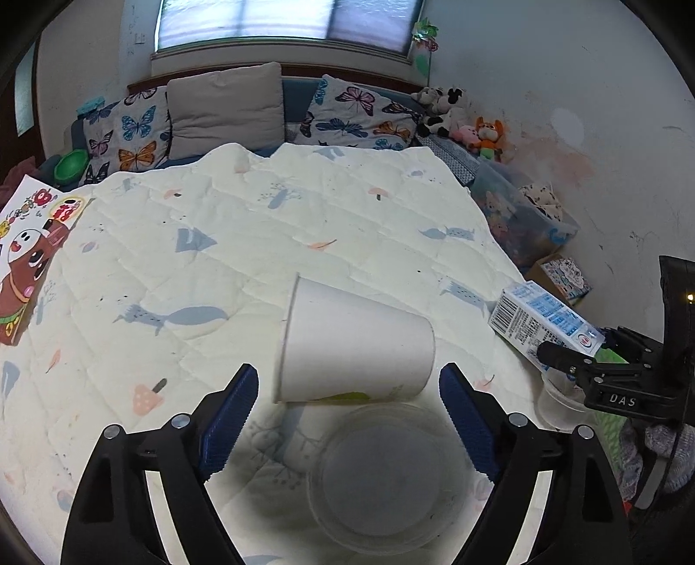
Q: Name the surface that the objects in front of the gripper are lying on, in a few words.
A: A white patterned quilted cover
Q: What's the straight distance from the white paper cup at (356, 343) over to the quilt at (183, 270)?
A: 17.4cm.
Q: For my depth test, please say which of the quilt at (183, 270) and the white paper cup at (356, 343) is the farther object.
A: The quilt.
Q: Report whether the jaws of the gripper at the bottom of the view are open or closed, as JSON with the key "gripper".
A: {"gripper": "open"}
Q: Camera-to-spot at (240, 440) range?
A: 13.4cm.
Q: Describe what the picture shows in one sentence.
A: A gripper reaches toward a white cup lying on its side on a patterned quilted cover, with a round translucent item nearby, a second gripper by a box on the right, and cushions and soft toys in the background.
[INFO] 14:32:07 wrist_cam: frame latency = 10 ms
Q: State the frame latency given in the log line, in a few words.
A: 10 ms
